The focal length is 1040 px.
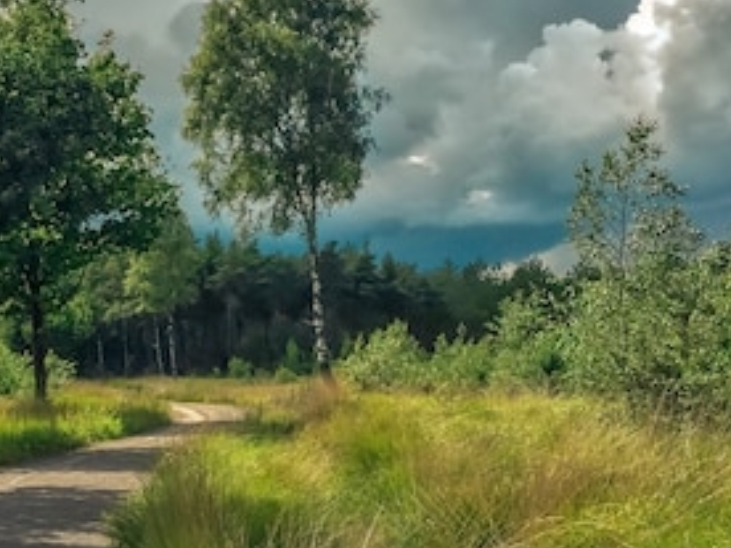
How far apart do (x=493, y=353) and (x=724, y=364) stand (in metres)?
23.8

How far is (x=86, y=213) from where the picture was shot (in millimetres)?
28143

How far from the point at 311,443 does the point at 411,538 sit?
27.6 ft

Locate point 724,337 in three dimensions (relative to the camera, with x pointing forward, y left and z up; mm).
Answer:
(17181, -5624, -993)

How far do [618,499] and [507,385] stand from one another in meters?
18.9

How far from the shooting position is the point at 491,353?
3918 centimetres

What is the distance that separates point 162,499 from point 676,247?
38.5ft

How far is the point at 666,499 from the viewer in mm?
8840

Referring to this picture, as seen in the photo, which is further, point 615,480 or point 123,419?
point 123,419

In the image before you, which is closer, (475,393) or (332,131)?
(475,393)

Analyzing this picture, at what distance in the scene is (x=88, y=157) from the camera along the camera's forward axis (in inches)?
1077

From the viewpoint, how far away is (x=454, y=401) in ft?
65.0

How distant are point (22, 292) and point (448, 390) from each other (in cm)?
1425

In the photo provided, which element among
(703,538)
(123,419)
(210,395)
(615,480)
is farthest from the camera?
(210,395)

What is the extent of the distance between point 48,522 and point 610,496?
8.00 m

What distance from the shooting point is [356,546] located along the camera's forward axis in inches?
340

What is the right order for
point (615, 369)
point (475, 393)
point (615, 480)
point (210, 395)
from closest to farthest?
point (615, 480) < point (615, 369) < point (475, 393) < point (210, 395)

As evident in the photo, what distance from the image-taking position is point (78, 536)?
12.8 metres

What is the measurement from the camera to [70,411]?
1292 inches

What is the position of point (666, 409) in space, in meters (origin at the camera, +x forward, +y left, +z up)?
(16.58, -4.56, -2.06)

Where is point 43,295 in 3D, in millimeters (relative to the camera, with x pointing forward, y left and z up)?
(33198, 10567, -702)

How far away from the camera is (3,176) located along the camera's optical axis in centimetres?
2450

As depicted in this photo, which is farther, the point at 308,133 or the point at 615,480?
the point at 308,133
